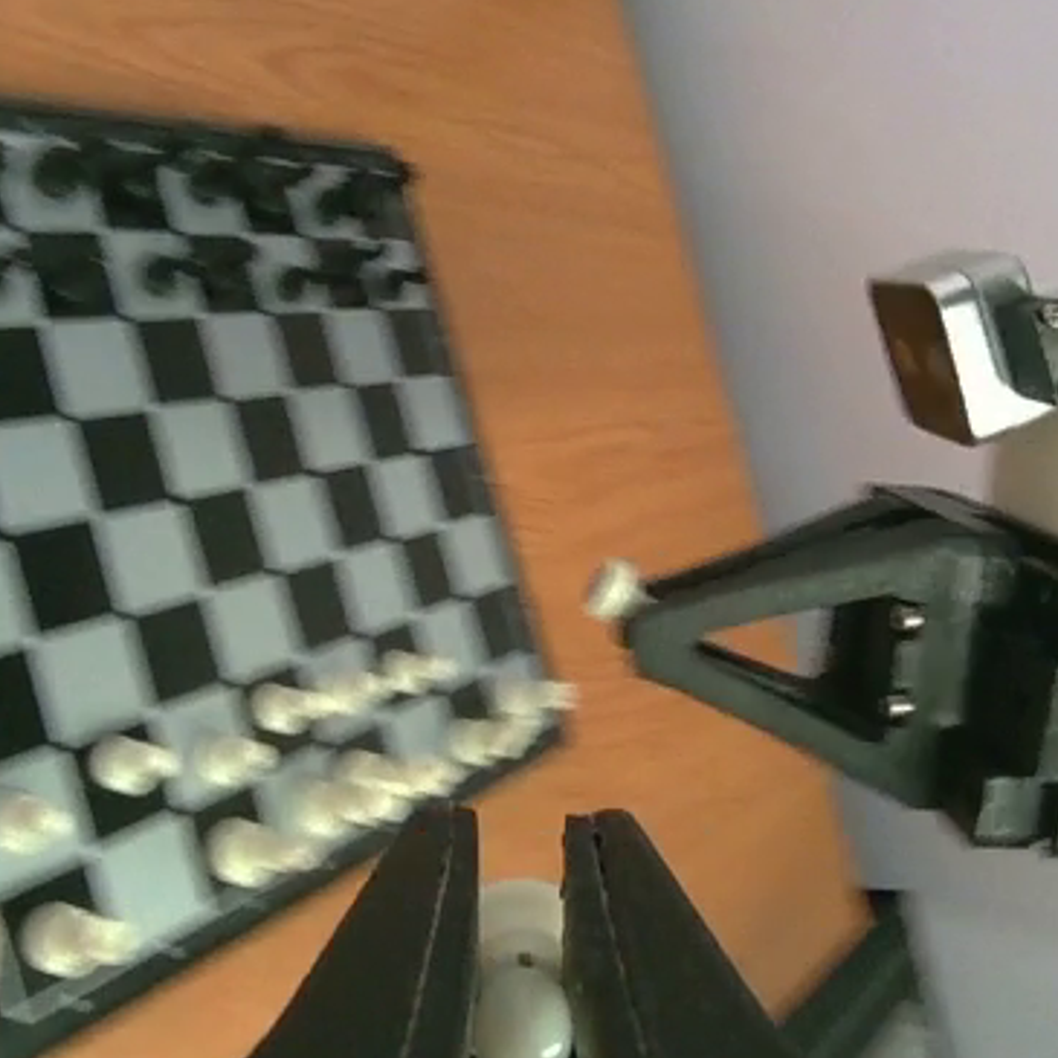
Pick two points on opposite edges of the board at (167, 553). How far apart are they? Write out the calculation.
True size ≈ 27.9 cm
Endpoints: (30, 103), (276, 909)
Size in pixels = sqrt((276 - 30)^2 + (909 - 103)^2) = 843 px
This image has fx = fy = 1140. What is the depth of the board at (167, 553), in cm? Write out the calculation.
Depth = focal length * true size / size in pixels = 1140 * 27.9 / 843 = 37.7 cm
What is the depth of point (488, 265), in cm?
58.4
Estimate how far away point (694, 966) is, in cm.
6.6
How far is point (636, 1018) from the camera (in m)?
0.062
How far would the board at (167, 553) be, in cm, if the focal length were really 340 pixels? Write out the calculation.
Depth = focal length * true size / size in pixels = 340 * 27.9 / 843 = 11.3 cm
